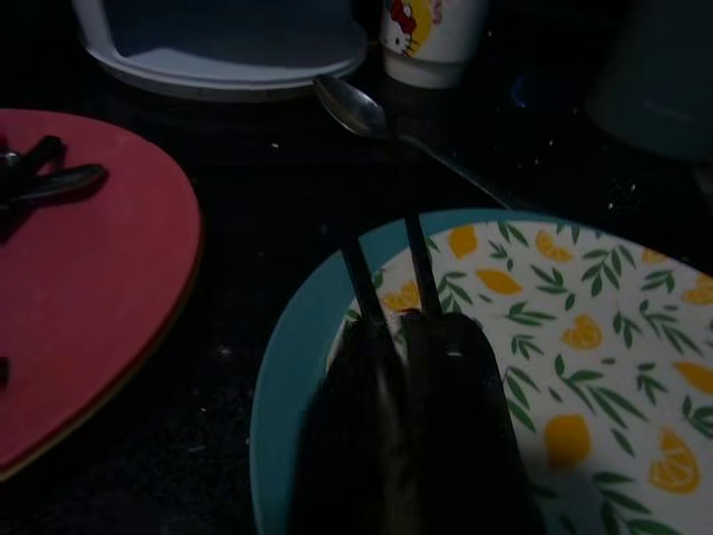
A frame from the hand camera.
How far from the camera would you say the spoon at pixel (353,106) is? I need it in mm.
Around 314 mm
How much distance separates the camera from point (674,504)? I need it in mm.
Around 132 mm
Does point (137,106) lie beyond 400 mm of the camera? Answer yes or no.
No
Point (143,56) — depth? I need it in mm.
Around 323 mm
